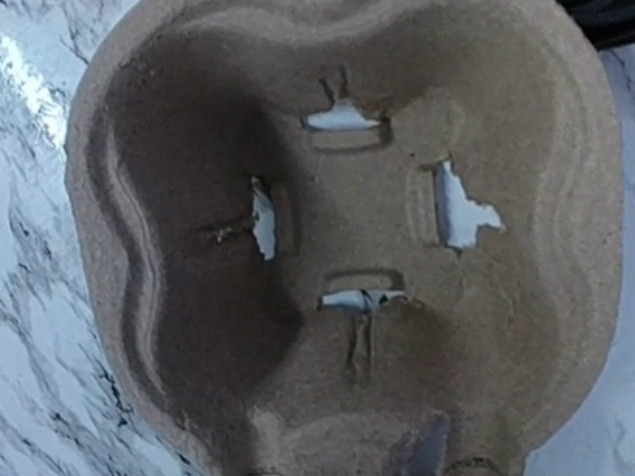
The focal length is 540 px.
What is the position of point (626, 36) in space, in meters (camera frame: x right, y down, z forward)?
(0.067, -0.046, 0.099)

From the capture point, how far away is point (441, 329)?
0.427ft

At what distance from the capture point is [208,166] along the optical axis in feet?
0.39

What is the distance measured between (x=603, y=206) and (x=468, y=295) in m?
0.05

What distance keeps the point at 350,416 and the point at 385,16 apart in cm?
7.7

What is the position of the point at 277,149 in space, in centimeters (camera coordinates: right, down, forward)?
(-1.0, -2.2, 13.4)

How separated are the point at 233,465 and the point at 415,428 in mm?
41

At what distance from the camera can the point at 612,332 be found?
90 mm

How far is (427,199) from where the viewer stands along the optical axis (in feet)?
0.43

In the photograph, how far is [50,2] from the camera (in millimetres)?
138

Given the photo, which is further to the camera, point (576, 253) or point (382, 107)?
point (382, 107)

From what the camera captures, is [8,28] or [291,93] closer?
[291,93]

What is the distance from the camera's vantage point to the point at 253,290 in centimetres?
13.3

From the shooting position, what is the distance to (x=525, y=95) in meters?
0.10

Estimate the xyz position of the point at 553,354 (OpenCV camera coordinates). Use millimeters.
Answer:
(46, 22, 97)

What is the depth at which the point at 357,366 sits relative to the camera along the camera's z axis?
4.63 inches

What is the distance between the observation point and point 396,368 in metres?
0.12

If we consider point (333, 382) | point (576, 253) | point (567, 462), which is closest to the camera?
point (576, 253)

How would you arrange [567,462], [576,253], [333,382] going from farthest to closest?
[567,462]
[333,382]
[576,253]

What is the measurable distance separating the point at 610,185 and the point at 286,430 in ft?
0.27

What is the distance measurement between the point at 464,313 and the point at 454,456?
37 mm

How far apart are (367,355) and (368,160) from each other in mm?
48

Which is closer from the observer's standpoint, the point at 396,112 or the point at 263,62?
the point at 263,62
